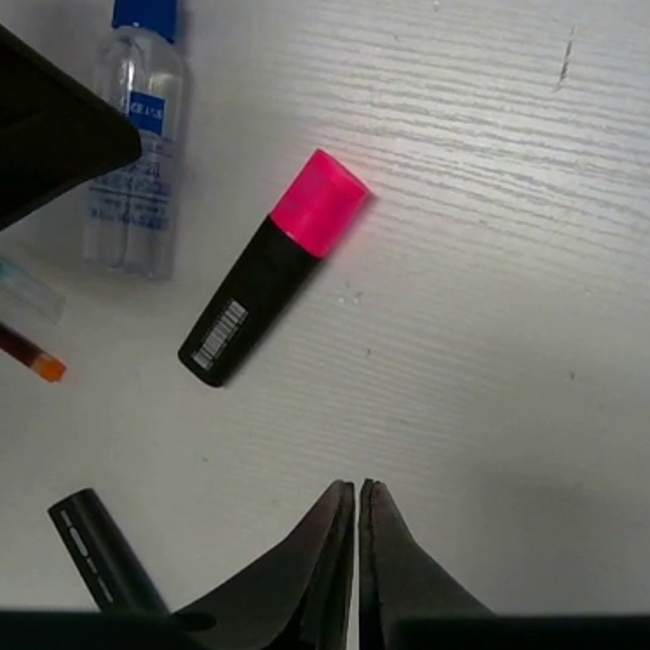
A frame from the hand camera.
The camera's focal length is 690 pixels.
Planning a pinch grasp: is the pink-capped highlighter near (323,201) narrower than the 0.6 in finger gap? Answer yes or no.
no

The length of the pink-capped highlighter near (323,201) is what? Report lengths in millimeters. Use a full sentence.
A ruler laid along the pink-capped highlighter near (323,201) would read about 104 mm.

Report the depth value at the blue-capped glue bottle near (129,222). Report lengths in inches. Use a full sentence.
From the viewpoint of this photo, the blue-capped glue bottle near (129,222) is 10.5 in away.

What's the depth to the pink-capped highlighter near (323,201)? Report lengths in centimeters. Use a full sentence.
From the lens, the pink-capped highlighter near (323,201) is about 25.9 cm away.

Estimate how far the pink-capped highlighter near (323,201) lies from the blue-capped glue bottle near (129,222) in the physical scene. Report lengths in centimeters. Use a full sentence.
The segment joining the blue-capped glue bottle near (129,222) and the pink-capped highlighter near (323,201) has a length of 7.7 cm.

